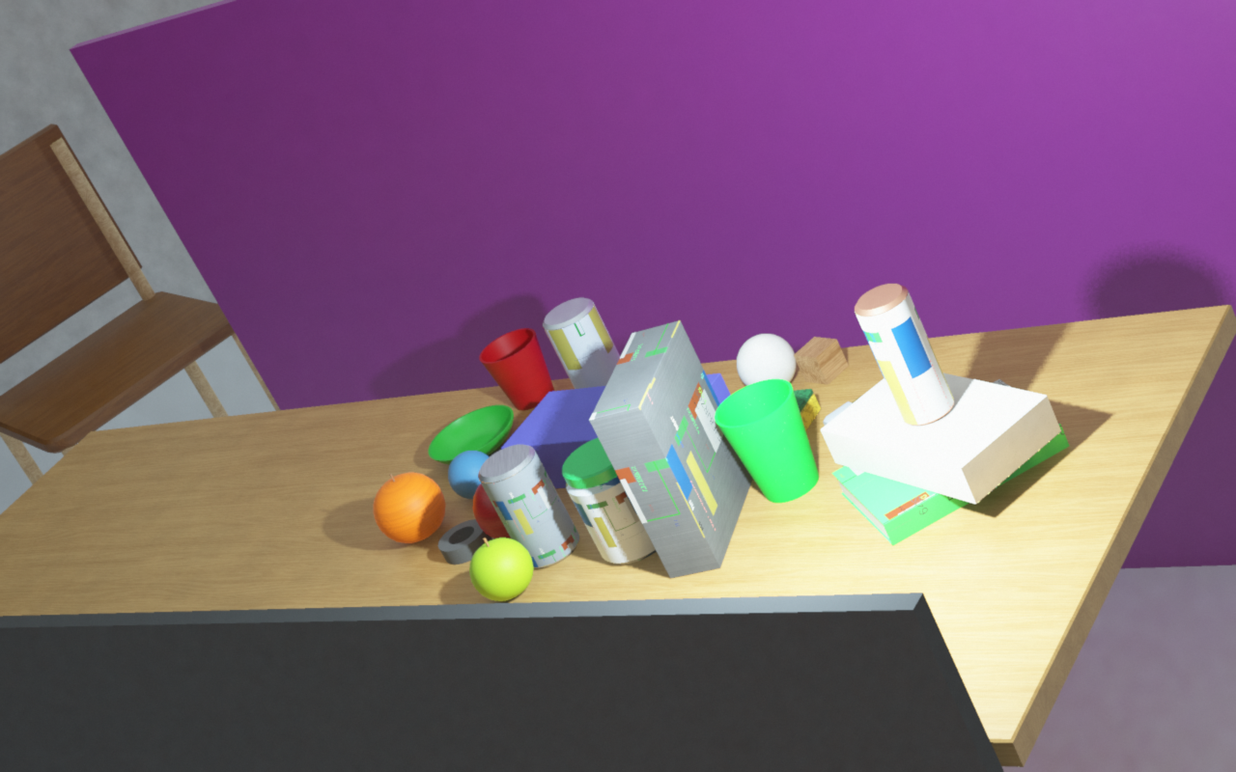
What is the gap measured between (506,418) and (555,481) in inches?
8.41

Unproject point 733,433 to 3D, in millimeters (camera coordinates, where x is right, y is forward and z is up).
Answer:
(115, 2091, -48)

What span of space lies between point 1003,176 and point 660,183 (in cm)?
49.7

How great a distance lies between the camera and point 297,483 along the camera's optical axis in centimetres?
269.9

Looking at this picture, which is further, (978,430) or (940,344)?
(940,344)

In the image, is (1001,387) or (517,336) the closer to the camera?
(1001,387)

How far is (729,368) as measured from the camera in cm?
244.9

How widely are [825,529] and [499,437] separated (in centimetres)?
56.9

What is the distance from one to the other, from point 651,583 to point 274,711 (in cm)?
39.4

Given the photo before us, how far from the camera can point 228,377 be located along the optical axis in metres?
4.978

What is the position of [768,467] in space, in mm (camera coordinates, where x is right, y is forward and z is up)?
(151, 2105, -82)

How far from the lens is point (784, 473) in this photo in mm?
2109

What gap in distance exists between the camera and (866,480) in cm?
204.7

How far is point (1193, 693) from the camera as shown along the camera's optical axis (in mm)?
2558

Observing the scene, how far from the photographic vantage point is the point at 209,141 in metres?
3.219

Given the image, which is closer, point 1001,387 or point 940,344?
point 1001,387

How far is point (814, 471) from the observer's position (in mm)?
2132
